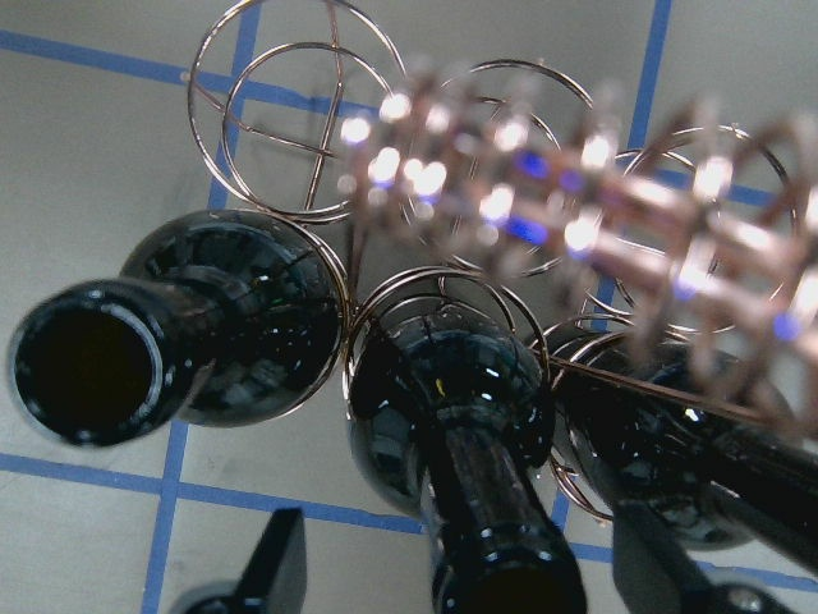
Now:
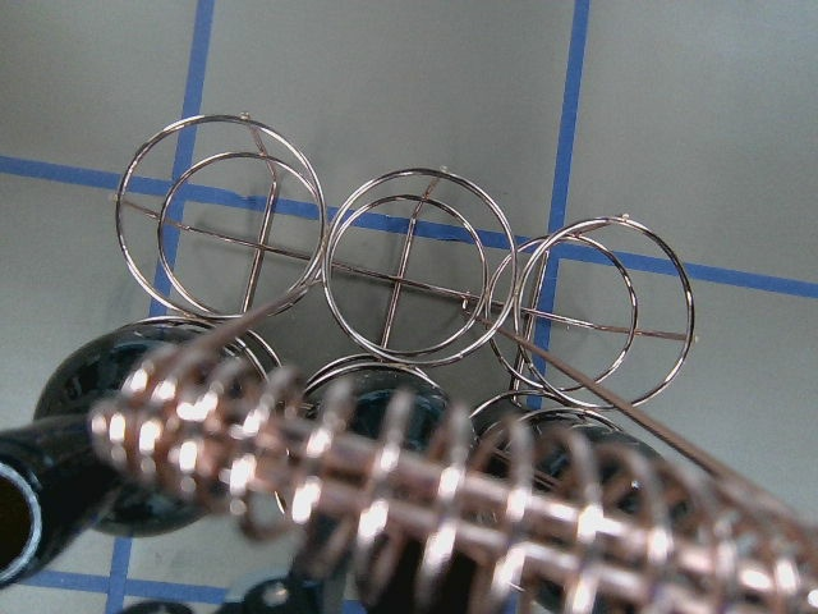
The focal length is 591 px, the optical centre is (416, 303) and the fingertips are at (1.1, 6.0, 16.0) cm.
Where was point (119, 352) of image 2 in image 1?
[195, 235]
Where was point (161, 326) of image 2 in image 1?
[234, 212]
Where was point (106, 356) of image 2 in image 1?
[182, 238]
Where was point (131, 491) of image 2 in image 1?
[219, 372]
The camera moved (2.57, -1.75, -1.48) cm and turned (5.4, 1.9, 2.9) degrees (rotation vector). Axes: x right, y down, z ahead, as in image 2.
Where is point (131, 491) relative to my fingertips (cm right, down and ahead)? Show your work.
Same point in image 1: (219, 372)
Lens distortion: small
Corrected for the turn = (219, 372) rotated by (-5.4, -1.9, -2.9) degrees = (199, 441)
Disparity in x = 199 - 131 = 68 px
Pixels from centre = 199 - 416 = -217 px
Depth = (focal length × move right - pixels from centre × move ahead) / disparity = (591 × 2.57 - (-217) × (-1.48)) / 68 = (1518.87 - 321.16) / 68 = 1197.71 / 68 = 17.6 cm
Right of the camera = (x - centre x) × depth / focal length = (131 - 416) × 17.6 / 591 = -8.5 cm
Down from the camera = (y - centre y) × depth / focal length = (491 - 303) × 17.6 / 591 = 5.6 cm
Offset = (right, down, depth) - fingertips = (-8.5, 5.6, 17.6) - (1.1, 6.0, 16.0) = (-9.6, -0.4, 1.6) cm
Between the fingers? no
